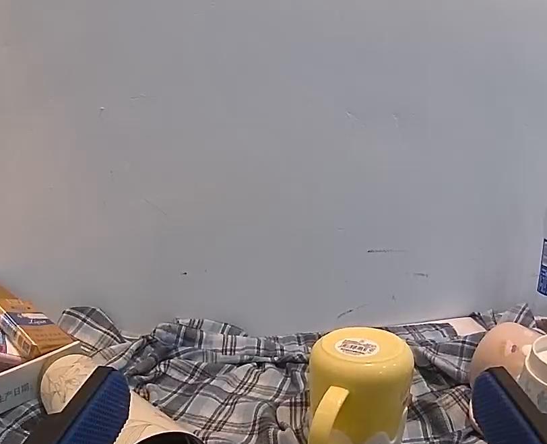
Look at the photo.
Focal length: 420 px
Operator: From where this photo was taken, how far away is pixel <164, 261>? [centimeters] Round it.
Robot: 50 centimeters.
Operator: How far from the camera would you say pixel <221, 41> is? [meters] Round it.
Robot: 0.47 meters.
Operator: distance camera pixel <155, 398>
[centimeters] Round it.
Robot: 38 centimeters.
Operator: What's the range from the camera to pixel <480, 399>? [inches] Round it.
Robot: 4 inches.
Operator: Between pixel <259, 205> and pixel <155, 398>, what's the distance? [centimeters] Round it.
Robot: 26 centimeters.
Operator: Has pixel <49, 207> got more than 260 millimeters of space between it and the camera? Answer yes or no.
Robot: Yes.
